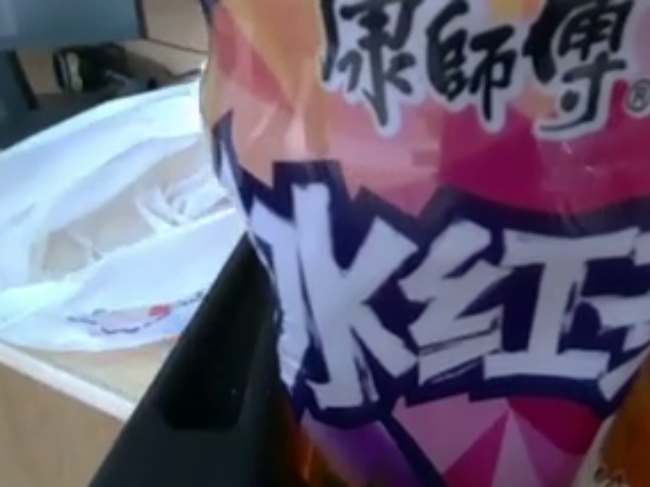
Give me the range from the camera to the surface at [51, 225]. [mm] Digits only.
645
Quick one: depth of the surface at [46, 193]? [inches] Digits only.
24.7
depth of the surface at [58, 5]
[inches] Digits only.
35.8
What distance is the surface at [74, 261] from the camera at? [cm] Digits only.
61.6
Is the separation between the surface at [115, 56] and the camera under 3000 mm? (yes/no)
yes
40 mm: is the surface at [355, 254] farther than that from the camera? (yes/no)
yes
